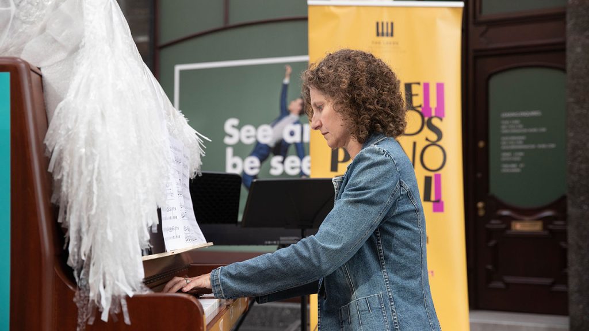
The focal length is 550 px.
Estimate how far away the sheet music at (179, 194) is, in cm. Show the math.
Opposite edges: (171, 137), (197, 247)
Actual size ≈ 33.9 cm
Size in pixels = √((197 − 171)² + (247 − 137)²) = 113 px
Distance from the camera = focal length × actual size ÷ size in pixels = 550 × 33.9 ÷ 113 = 165.0 cm
